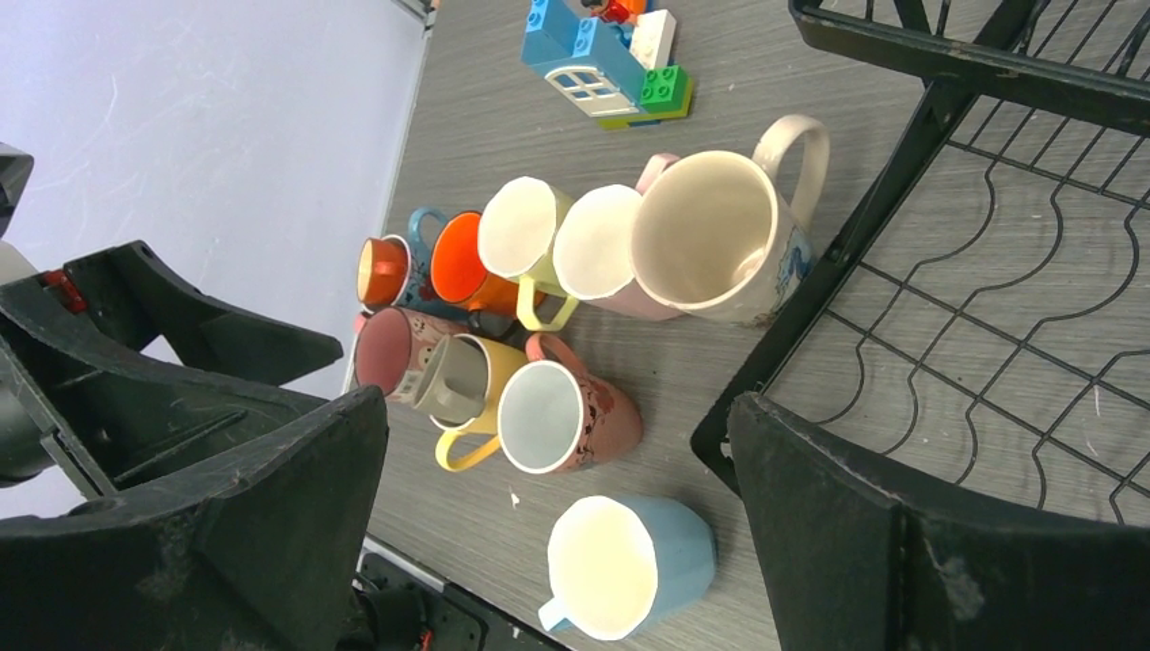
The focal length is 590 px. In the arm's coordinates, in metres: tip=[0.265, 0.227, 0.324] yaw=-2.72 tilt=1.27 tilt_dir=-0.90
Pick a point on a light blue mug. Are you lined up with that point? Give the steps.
Light blue mug: at (632, 543)
Where the gripper would land if lowered vertically: (853, 471)
Error right in the image ≈ -0.117 m
Error up in the image ≈ -0.043 m
Image right, in the arm's axes = (cos(yaw), sin(yaw)) = (cos(-2.72), sin(-2.72)) = (-0.912, -0.409)
Image up, in the arm's axes = (-sin(yaw), cos(yaw)) = (0.409, -0.912)
Move = error right × image right + error up × image up = -0.117 × (-0.912, -0.409) + (-0.043) × (0.409, -0.912) = (0.089, 0.087) m
Goal = tip + move = (0.265, 0.227) + (0.089, 0.087) = (0.354, 0.314) m
Distance to move = √(0.089² + 0.087²) = 0.124 m
Lined up (within 0.02 m)? 0.124 ≥ 0.02, so no
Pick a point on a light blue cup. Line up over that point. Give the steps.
Light blue cup: at (677, 529)
Where the gripper would land if lowered vertically: (853, 471)
Error right in the image ≈ -0.093 m
Error up in the image ≈ -0.035 m
Image right, in the arm's axes = (cos(yaw), sin(yaw)) = (cos(-2.72), sin(-2.72)) = (-0.912, -0.409)
Image up, in the arm's axes = (-sin(yaw), cos(yaw)) = (0.409, -0.912)
Move = error right × image right + error up × image up = -0.093 × (-0.912, -0.409) + (-0.035) × (0.409, -0.912) = (0.071, 0.070) m
Goal = tip + move = (0.265, 0.227) + (0.071, 0.070) = (0.336, 0.297) m
Distance to move = √(0.071² + 0.070²) = 0.100 m
Lined up to begin with (within 0.02 m)? 0.100 ≥ 0.02, so no
